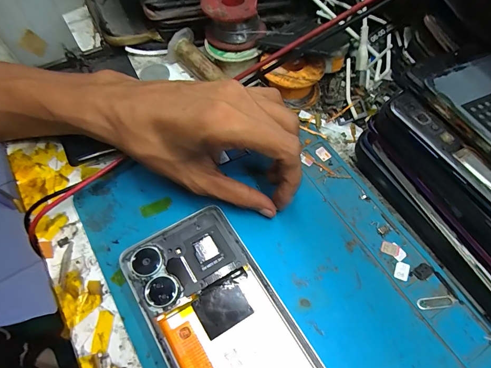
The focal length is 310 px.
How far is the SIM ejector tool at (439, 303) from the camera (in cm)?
20.3
